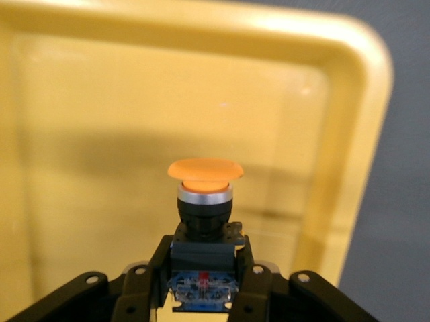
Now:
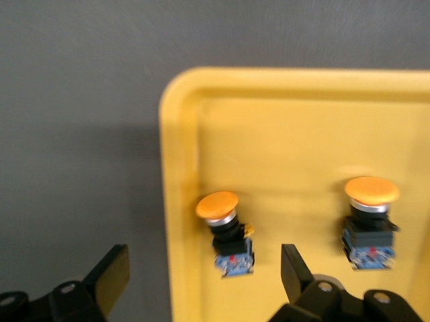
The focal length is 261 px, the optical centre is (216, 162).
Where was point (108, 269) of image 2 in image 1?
on the gripper
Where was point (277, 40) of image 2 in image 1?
out of view
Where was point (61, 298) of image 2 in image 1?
on the gripper
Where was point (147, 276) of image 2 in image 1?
out of view
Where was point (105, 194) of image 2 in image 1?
out of view
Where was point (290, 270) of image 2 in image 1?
on the gripper
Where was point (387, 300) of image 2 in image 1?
on the gripper
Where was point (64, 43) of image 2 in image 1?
out of view
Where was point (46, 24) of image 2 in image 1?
out of view
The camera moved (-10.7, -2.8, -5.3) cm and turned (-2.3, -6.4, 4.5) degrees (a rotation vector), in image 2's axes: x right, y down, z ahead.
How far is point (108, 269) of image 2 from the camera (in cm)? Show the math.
Same point in image 1: it moves with the camera, so can't triangulate
Estimated depth: about 12.5 cm
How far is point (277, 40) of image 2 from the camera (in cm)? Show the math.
Same point in image 1: out of view, so can't triangulate
Estimated depth: about 21.5 cm
